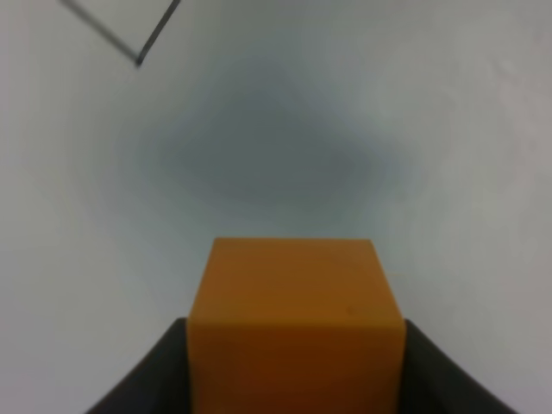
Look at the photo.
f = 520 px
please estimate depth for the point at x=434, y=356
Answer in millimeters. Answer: 101
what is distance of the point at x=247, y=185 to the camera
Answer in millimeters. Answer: 254
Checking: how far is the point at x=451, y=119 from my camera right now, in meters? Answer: 0.241
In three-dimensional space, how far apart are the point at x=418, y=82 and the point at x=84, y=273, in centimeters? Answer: 19.0
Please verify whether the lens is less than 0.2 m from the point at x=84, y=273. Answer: No
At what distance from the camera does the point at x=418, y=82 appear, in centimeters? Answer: 23.9
